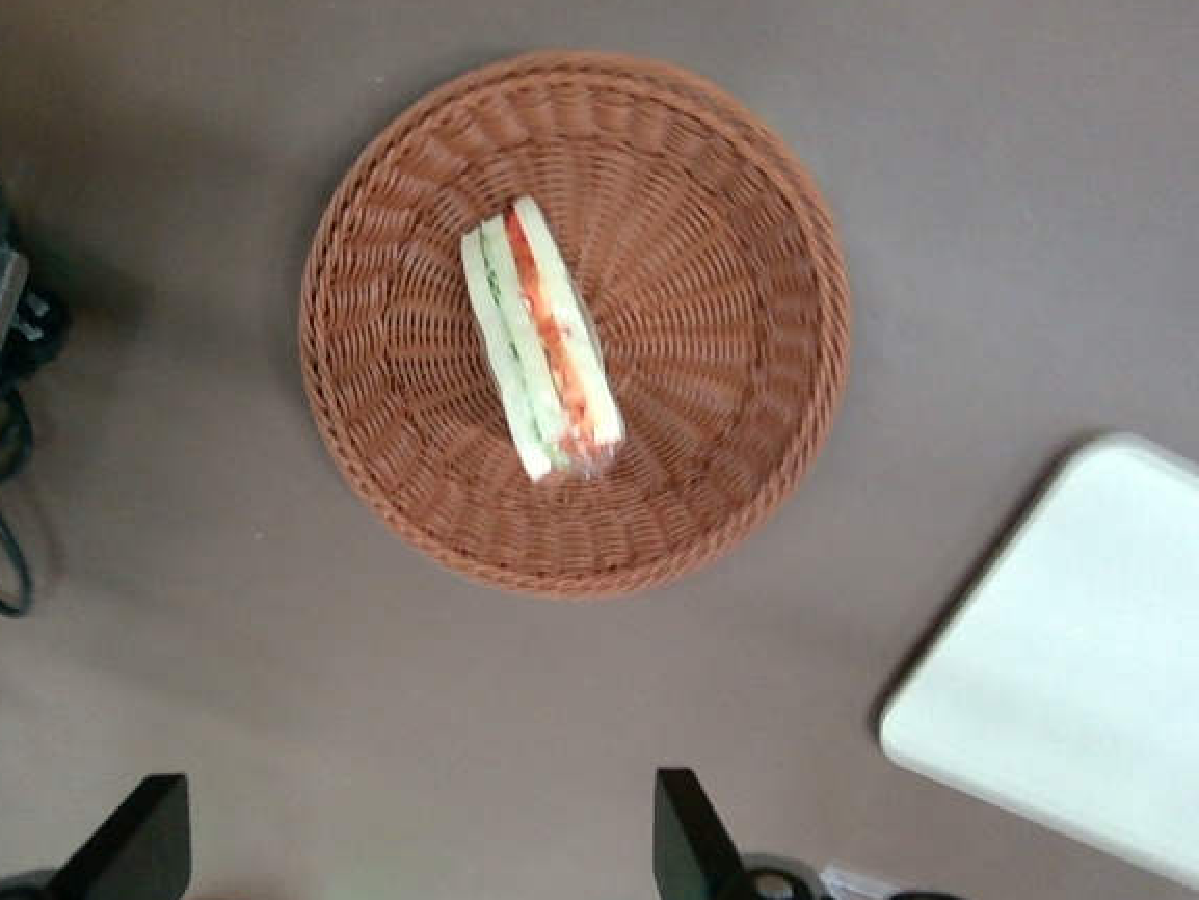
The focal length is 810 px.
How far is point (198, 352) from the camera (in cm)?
49.1
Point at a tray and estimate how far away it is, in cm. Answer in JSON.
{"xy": [1075, 689], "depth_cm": 56.4}
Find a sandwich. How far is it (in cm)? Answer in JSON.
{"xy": [539, 339], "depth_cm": 39.5}
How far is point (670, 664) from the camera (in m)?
0.563
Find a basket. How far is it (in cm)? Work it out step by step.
Position in the image: (734, 269)
Edge pixels: (300, 324), (848, 324)
Apparent size = 848 - 300 = 548 px
True size ≈ 29.3 cm
Distance = focal length · true size / apparent size = 810 · 29.3 / 548 = 43.3 cm
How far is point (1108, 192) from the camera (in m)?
0.454
